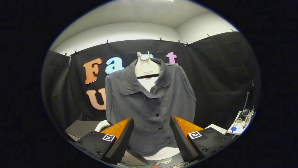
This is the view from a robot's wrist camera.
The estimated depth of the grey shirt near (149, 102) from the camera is 303 mm.
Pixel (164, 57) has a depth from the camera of 996 mm.
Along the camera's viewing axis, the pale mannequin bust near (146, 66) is 326 mm out.
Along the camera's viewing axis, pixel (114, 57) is 841 mm out.
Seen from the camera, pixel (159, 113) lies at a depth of 317 mm.
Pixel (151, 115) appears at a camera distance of 307 mm.
